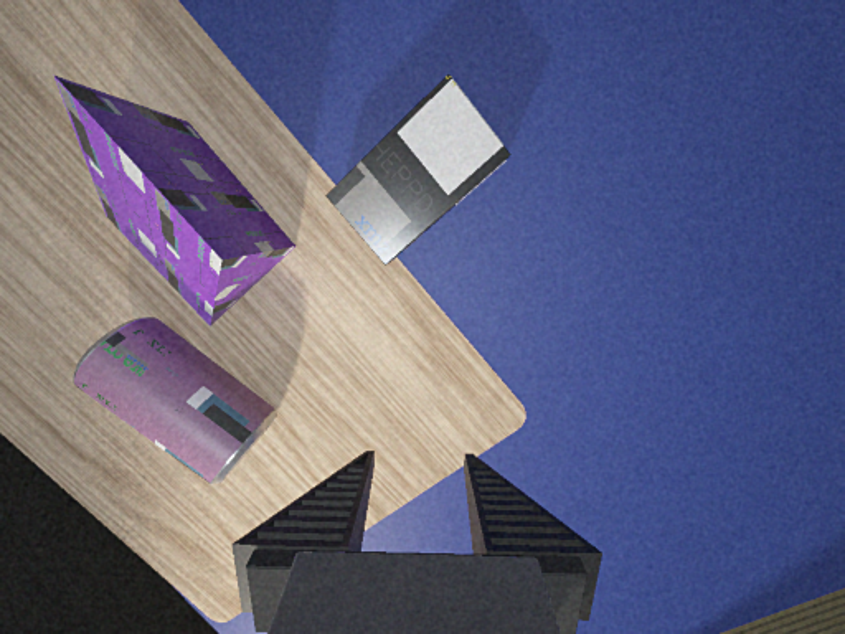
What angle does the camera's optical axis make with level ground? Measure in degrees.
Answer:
74
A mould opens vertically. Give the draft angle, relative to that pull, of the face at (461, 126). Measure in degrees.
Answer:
90
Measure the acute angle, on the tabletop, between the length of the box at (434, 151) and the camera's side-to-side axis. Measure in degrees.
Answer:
41
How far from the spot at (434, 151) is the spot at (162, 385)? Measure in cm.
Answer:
23.4
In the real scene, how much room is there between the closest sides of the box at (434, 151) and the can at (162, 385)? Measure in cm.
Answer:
14.4
